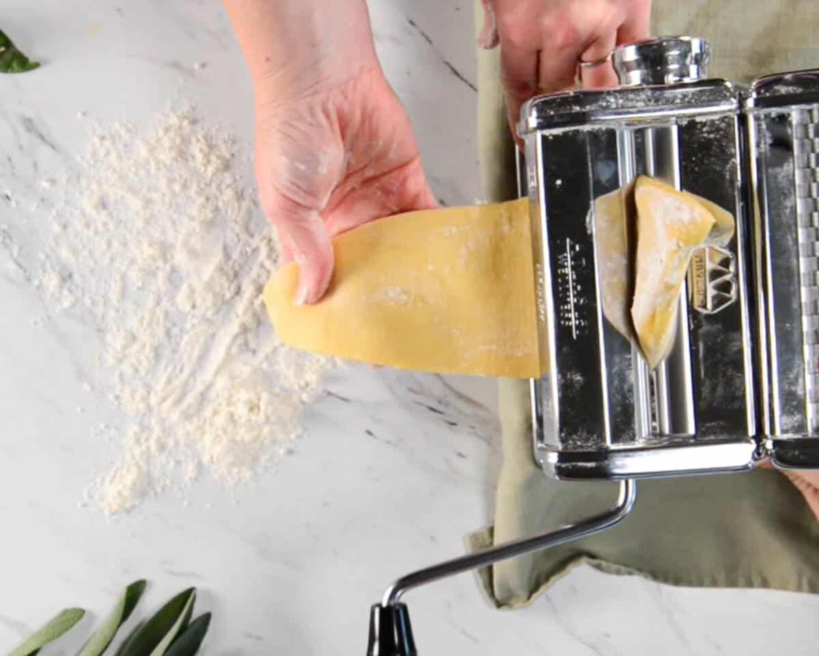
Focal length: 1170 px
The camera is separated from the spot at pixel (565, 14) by 69.3 cm.
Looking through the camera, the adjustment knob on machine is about 59.8 cm away.
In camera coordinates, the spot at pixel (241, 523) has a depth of 80.5 cm.
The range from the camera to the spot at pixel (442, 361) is 67.0 cm.
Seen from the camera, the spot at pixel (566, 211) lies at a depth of 59.8 cm.
